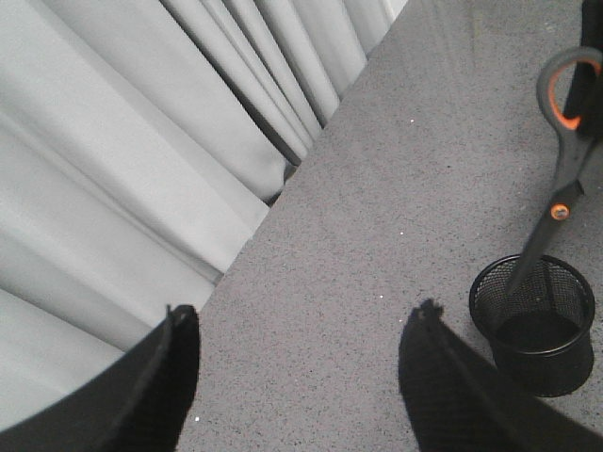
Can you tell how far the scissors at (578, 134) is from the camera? 294 mm
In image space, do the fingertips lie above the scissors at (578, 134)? no
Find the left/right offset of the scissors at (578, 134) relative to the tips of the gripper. 177 mm to the right
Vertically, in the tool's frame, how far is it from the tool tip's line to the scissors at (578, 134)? 12 mm up
